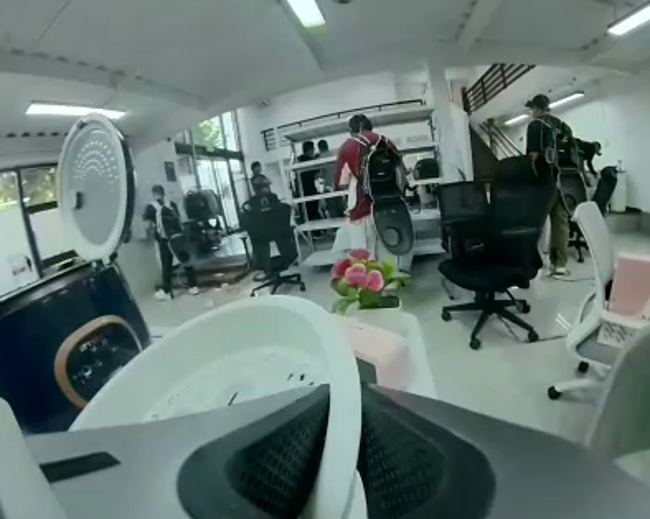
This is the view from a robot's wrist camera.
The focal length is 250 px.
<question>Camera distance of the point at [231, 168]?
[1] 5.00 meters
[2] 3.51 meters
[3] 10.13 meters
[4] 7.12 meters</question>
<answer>[1]</answer>
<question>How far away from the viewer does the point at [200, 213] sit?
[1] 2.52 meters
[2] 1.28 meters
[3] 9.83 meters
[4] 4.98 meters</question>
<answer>[4]</answer>
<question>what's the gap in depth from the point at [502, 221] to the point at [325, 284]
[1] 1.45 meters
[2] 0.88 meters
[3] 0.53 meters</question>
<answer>[1]</answer>
